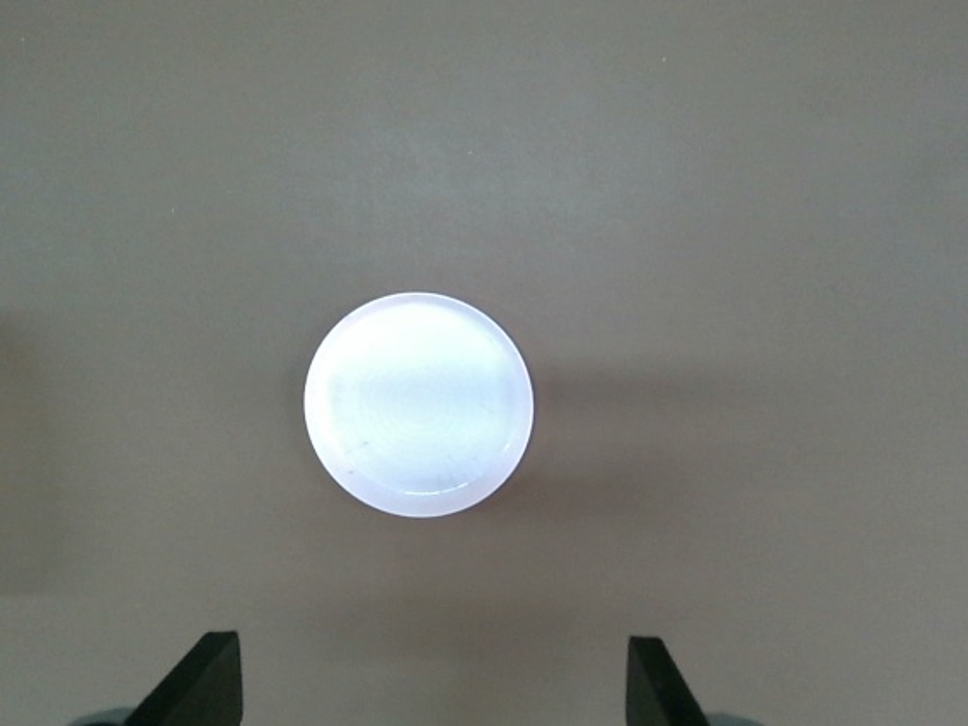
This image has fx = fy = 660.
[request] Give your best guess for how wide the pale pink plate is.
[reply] About 186 millimeters, judging by the image.
